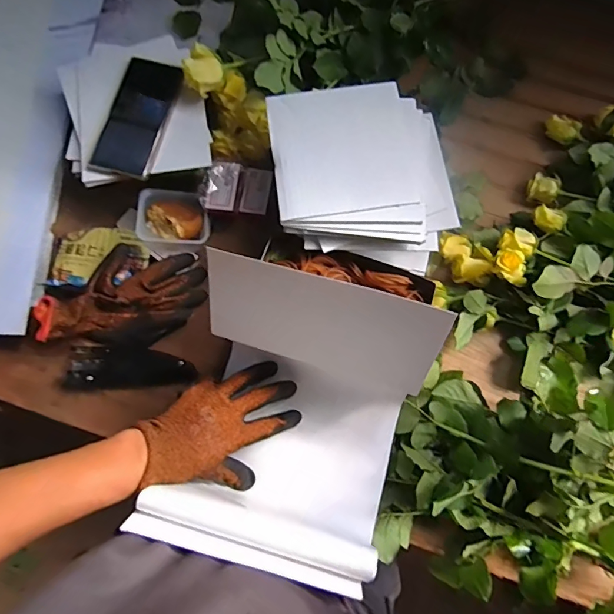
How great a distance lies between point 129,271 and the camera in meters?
0.595

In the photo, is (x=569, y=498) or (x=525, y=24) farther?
(x=525, y=24)

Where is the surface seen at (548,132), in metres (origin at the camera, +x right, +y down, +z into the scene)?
(0.365, -0.265, 0.614)

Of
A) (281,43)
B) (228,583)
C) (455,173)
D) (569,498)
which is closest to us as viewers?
(228,583)

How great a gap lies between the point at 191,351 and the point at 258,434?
185mm

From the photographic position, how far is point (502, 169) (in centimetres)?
60.4

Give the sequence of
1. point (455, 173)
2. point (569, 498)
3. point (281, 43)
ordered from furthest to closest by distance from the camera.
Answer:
point (455, 173) → point (281, 43) → point (569, 498)

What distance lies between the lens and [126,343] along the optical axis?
58.4cm

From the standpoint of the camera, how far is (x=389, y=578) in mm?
498

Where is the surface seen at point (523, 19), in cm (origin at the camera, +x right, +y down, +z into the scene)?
(34.0, -45.2, 62.6)

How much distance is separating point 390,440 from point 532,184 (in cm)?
40.3

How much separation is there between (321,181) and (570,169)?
401 millimetres

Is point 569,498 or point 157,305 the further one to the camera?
point 157,305

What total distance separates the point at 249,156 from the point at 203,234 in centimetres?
12.8

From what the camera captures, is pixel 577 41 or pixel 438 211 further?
pixel 577 41

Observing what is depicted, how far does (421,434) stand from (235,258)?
29.3cm

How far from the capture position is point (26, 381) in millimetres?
607

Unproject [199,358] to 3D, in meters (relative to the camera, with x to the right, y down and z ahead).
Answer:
(-0.144, 0.067, 0.601)

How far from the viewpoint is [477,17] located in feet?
2.073

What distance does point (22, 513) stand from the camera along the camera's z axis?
14.25 inches

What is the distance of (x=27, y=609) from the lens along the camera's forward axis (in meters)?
0.291

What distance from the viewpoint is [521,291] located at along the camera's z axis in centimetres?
54.8

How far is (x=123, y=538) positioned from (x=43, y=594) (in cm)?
7.3
